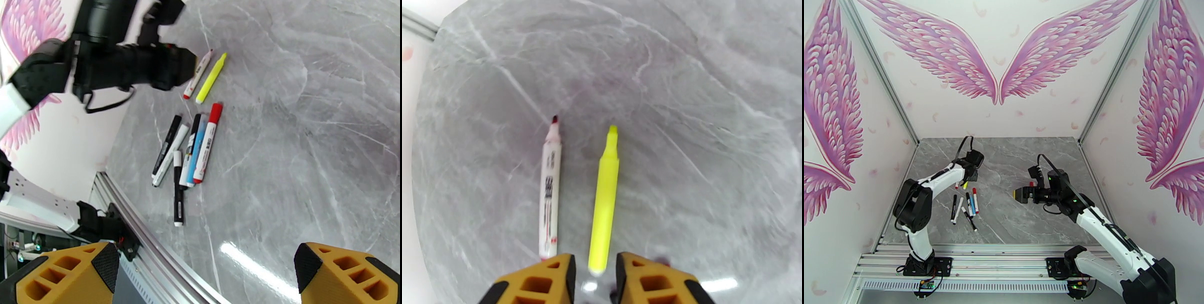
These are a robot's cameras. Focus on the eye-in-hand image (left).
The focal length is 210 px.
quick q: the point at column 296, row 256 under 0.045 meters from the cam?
no
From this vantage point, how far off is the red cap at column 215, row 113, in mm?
371 millimeters
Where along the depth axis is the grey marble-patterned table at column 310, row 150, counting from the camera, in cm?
25.4 centimeters
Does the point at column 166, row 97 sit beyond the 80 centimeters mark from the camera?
no
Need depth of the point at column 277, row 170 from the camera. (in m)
0.279 meters
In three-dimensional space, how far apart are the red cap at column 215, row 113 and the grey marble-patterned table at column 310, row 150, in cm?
18.1 centimeters
